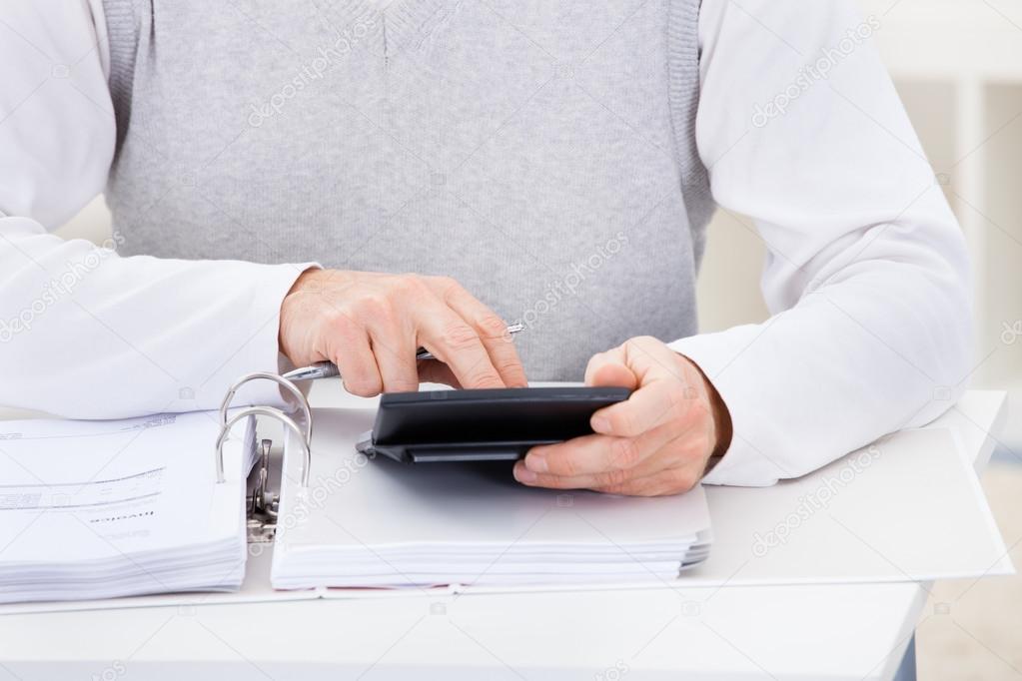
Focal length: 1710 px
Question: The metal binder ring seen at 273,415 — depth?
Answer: I'd say 851 mm.

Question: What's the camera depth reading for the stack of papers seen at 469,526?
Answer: Somewhere near 822 mm.

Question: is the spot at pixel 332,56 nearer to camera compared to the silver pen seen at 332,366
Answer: No.

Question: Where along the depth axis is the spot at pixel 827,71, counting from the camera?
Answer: Looks like 1124 mm.

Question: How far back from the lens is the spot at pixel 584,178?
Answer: Looks like 1208 mm.

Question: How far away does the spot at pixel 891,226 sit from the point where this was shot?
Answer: Maybe 1056 mm.

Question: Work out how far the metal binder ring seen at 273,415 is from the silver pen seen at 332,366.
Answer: Straight line: 118 mm.

